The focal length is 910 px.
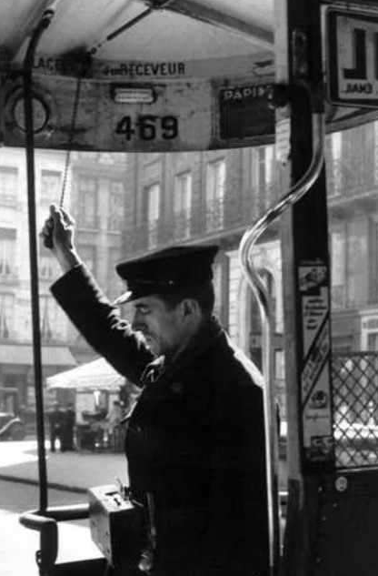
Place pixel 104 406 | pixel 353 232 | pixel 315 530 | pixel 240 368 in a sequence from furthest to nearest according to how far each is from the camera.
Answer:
1. pixel 104 406
2. pixel 353 232
3. pixel 240 368
4. pixel 315 530

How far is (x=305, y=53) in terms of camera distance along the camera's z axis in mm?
2047

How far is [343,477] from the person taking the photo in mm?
1954

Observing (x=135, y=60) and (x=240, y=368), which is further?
(x=135, y=60)

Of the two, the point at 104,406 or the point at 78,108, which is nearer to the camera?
the point at 78,108

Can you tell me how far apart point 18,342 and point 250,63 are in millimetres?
42945

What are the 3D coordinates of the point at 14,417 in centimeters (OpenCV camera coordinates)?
(-752, 554, 3881)

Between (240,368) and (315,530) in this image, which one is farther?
(240,368)

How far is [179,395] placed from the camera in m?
2.54

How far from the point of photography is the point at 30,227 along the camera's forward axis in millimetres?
3043

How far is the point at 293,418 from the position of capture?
6.44 ft

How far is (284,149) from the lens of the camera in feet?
6.59

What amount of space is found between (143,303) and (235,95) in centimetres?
150

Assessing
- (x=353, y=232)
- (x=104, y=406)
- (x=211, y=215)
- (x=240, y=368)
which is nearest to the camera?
(x=240, y=368)

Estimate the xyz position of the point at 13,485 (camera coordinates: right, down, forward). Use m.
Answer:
(-3.91, 4.38, 19.99)

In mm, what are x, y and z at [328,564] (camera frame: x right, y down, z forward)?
(295, 584, 1906)

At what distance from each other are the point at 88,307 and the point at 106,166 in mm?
38600

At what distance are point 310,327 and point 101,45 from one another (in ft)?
7.39

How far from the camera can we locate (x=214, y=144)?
4.03 meters

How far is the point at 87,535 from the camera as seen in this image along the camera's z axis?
436 inches

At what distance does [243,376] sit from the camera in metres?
2.59

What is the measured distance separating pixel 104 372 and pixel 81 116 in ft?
85.3

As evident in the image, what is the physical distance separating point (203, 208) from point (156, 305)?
58.9 ft
